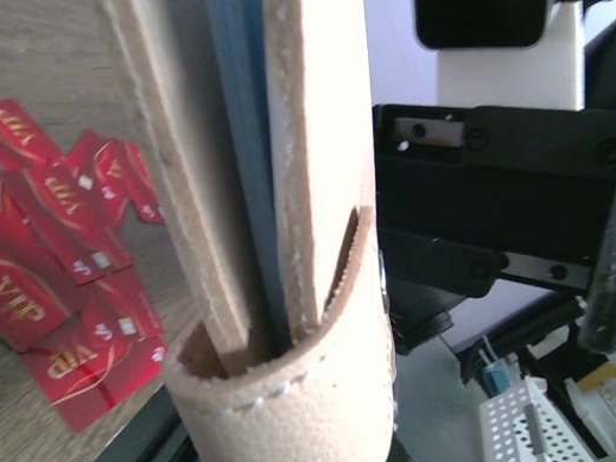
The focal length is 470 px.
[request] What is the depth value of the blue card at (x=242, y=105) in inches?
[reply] 1.9 inches.
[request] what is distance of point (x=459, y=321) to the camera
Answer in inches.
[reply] Somewhere near 28.3 inches.
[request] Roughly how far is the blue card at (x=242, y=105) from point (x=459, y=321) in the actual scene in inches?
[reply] My estimate is 28.8 inches.
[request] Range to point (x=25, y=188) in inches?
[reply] It's roughly 11.6 inches from the lens.
